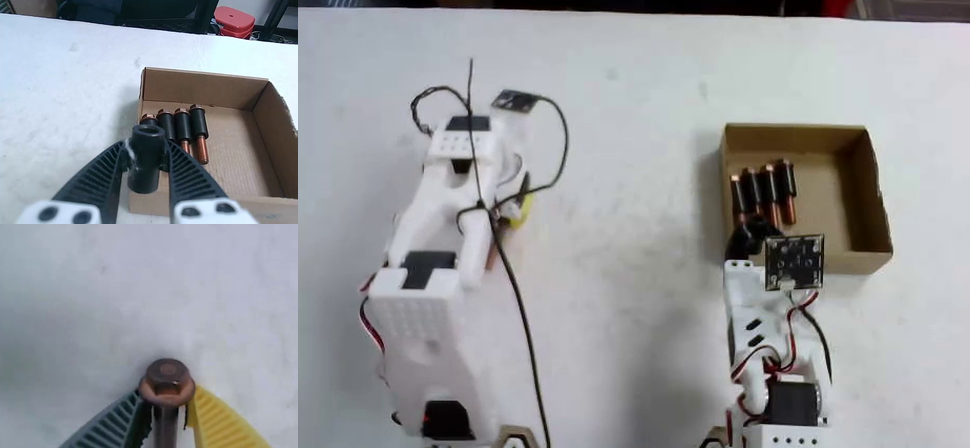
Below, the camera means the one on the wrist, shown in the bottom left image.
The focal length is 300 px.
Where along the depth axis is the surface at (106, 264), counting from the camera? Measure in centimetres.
10.6 cm.
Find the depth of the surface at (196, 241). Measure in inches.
4.0 in.
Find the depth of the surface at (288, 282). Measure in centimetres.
10.4 cm.
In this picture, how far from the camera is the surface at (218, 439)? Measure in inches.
3.7 in.
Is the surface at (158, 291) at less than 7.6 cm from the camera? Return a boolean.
False
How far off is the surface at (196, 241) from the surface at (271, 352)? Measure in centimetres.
5.1 cm.
